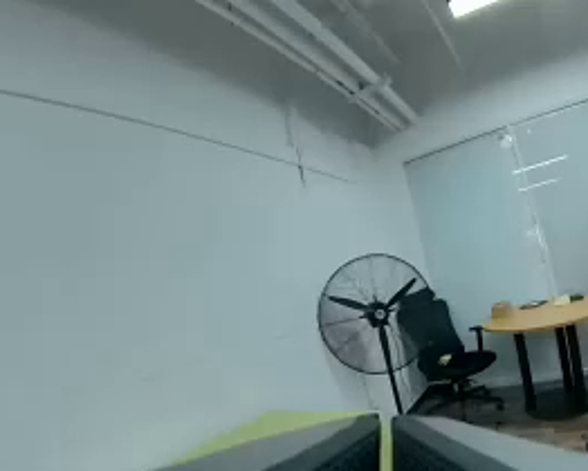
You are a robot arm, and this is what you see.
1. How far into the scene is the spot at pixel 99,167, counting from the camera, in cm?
Roughly 138.4 cm.
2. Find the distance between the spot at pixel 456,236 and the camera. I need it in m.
It's 2.966 m away.
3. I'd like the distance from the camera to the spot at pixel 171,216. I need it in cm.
158.8 cm, roughly.
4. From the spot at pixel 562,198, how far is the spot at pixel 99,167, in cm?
Just about 326.9 cm.
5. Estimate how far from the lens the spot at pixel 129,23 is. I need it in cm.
Estimated at 163.0 cm.
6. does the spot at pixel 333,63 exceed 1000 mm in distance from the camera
yes
